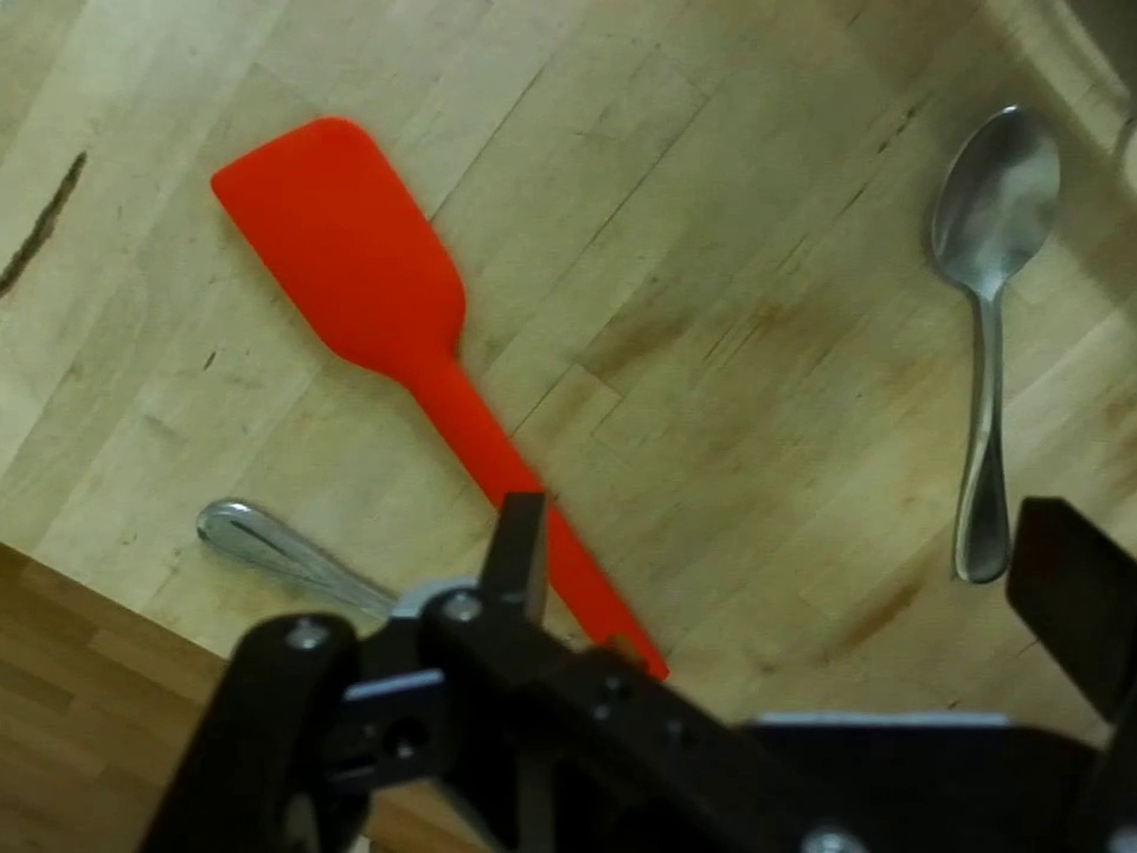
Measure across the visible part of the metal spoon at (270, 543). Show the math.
Physical size ~ 8.1 cm
Edges: (200, 514), (393, 594)
Size in pixels = sqrt((393 - 200)**2 + (594 - 514)**2) = 209 px
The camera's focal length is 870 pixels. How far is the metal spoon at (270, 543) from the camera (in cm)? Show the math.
Distance = focal length * physical size / size in pixels = 870 * 8.1 / 209 = 33.7 cm
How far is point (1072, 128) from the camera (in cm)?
28.8
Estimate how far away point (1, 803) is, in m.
1.636
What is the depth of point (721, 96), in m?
0.280
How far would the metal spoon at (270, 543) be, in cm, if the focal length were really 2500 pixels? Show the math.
Distance = focal length * physical size / size in pixels = 2500 * 8.1 / 209 = 96.9 cm
